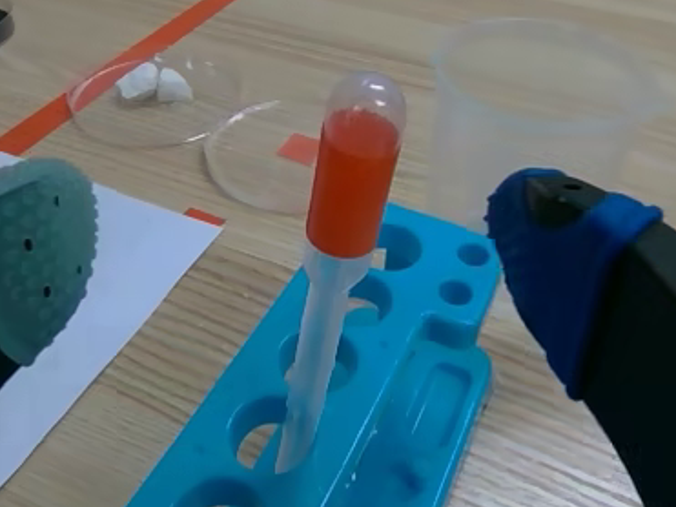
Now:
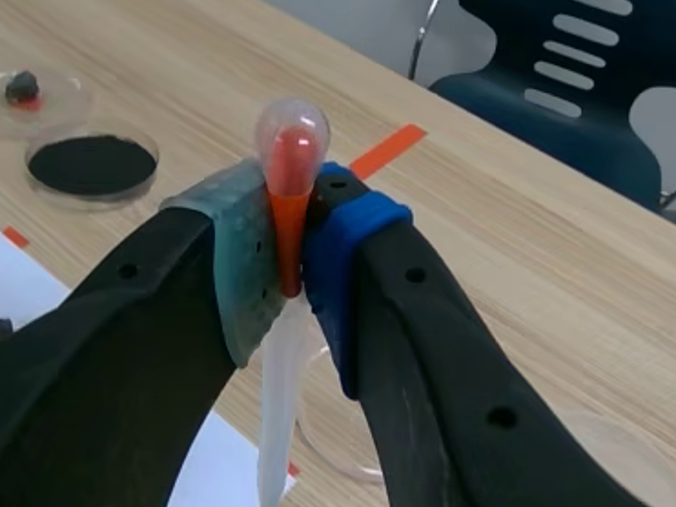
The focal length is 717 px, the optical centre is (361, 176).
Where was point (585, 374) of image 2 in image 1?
[520, 89]
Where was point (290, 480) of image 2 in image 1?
[216, 230]
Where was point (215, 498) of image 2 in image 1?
[131, 260]
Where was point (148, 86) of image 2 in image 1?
out of view
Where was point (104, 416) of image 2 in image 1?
on the gripper
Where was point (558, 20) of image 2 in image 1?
out of view
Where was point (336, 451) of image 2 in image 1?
[262, 196]
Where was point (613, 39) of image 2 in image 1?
out of view
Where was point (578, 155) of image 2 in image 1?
hidden
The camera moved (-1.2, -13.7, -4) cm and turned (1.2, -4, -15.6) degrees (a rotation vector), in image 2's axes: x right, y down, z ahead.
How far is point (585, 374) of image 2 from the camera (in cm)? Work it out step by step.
In image 1: (520, 89)
Lens distortion: small
Corrected for the turn = (520, 89) rotated by (-1.2, 4, 15.6) degrees = (588, 156)
Shift in y = 156 - 374 = -218 px
Pixels from centre = 156 - 176 = -20 px
Depth = (focal length * move down - pixels from centre * move ahead) / shift = (717 * (-13.7) - (-20) * (-4)) / (-218) = (-9822.9 - 80) / (-218) = -9902.9 / (-218) = 45.4 cm
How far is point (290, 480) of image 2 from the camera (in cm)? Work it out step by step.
In image 1: (216, 230)
Lens distortion: small
Corrected for the turn = (216, 230) rotated by (-1.2, 4, 15.6) degrees = (256, 210)
Shift in y = 210 - 480 = -270 px
Pixels from centre = 210 - 176 = 34 px
Depth = (focal length * move down - pixels from centre * move ahead) / shift = (717 * (-13.7) - 34 * (-4)) / (-270) = (-9822.9 - (-136)) / (-270) = -9686.9 / (-270) = 35.9 cm
